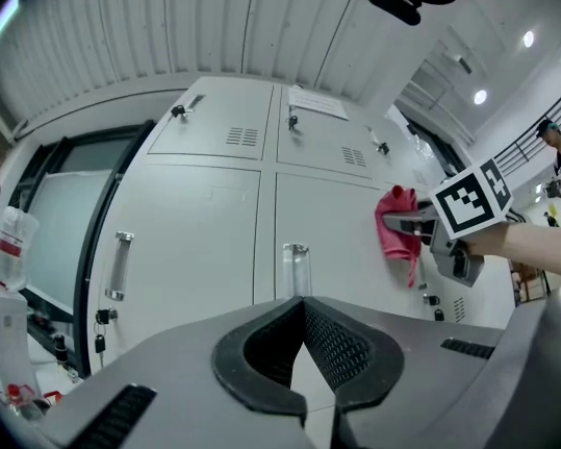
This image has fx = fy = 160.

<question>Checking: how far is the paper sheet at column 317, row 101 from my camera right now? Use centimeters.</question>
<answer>47.5</answer>
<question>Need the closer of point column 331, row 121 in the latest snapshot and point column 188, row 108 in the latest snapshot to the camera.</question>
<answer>point column 188, row 108 in the latest snapshot</answer>
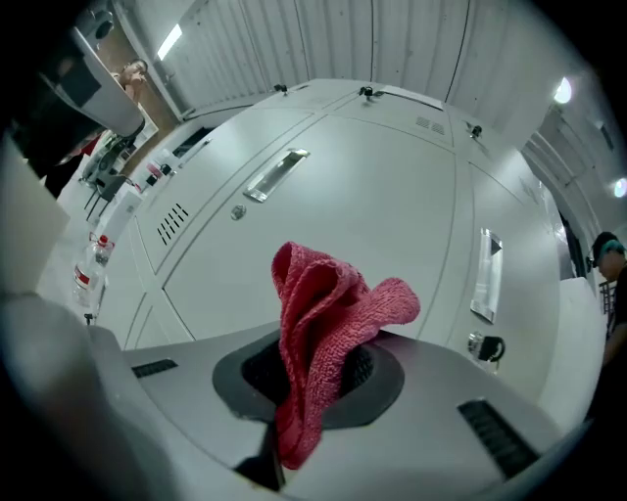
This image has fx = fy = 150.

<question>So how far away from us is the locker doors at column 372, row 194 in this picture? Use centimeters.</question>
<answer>15.4</answer>
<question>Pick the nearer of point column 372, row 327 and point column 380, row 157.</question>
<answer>point column 372, row 327</answer>
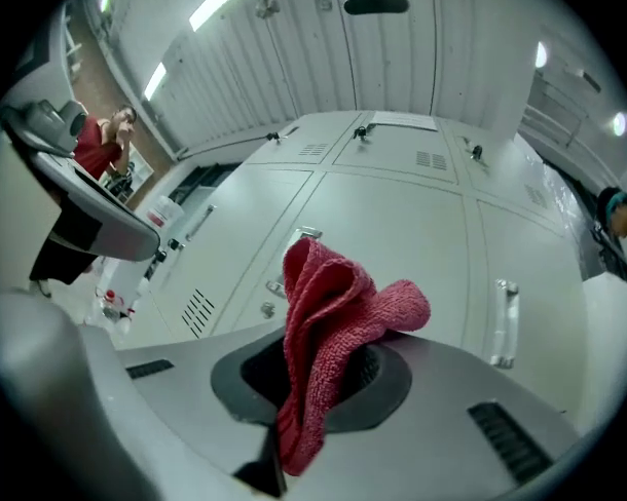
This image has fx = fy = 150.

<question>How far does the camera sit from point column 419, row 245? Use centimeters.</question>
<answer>17.7</answer>
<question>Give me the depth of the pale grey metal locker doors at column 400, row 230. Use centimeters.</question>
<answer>19.4</answer>
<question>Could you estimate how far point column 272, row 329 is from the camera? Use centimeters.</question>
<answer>8.5</answer>
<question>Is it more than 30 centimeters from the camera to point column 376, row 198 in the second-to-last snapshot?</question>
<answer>no</answer>
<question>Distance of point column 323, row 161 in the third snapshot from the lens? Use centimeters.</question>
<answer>32.0</answer>
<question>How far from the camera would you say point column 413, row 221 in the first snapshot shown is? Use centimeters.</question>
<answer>17.9</answer>
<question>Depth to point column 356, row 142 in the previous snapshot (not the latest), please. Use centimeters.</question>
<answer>19.8</answer>
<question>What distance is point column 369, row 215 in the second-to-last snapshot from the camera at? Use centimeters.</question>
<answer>14.5</answer>
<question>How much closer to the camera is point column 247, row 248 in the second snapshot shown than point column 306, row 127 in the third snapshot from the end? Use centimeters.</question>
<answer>24.3</answer>
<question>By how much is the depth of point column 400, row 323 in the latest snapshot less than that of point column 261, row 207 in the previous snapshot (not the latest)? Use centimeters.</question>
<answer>9.7</answer>
